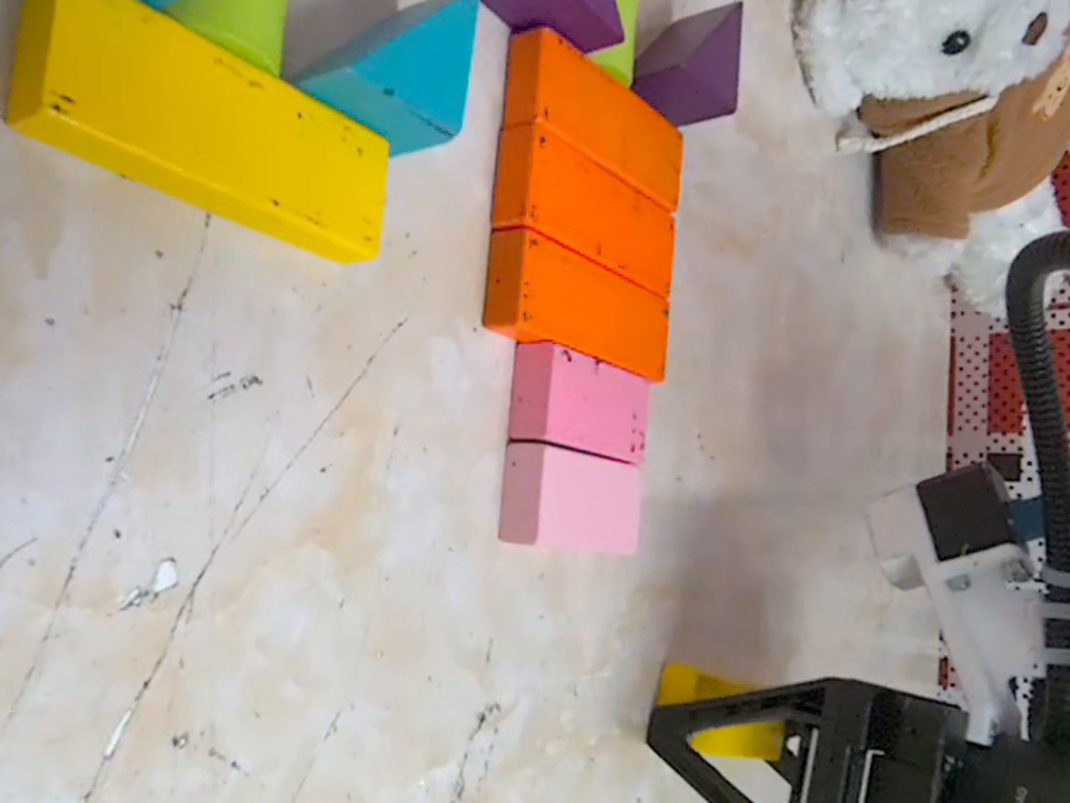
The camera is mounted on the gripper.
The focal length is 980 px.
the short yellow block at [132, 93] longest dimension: 0.090 m
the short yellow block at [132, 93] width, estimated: 0.032 m
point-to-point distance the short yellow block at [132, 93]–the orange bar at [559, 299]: 0.152 m
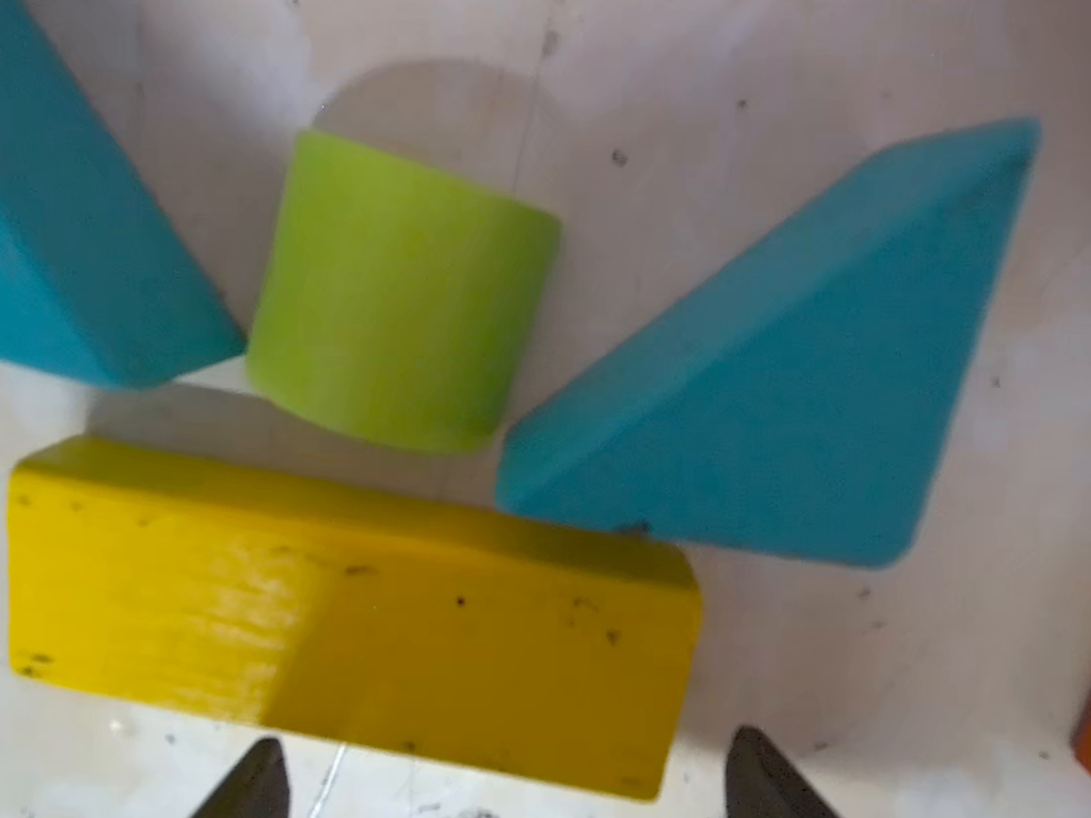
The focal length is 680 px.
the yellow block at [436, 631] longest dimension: 0.089 m
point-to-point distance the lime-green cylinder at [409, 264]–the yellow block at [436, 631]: 0.043 m
